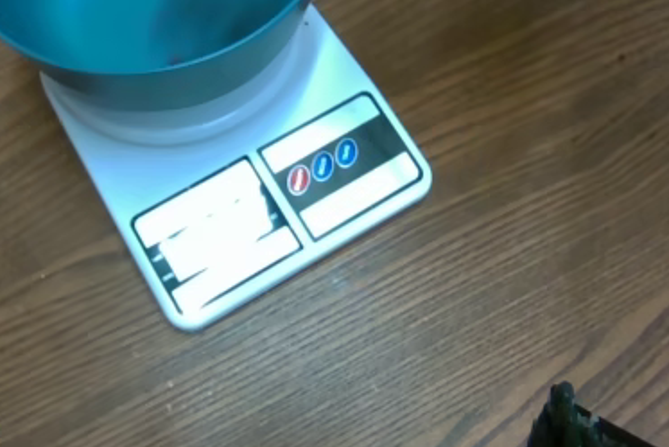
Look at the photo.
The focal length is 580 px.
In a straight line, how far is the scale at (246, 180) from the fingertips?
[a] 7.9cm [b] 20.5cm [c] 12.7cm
[b]
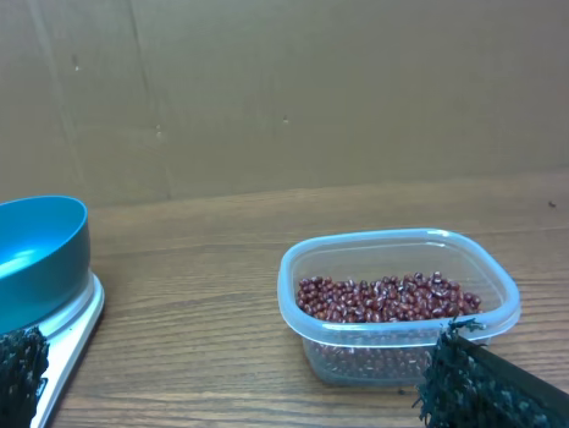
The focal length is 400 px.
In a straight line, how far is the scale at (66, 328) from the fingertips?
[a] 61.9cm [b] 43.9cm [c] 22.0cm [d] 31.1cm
[d]
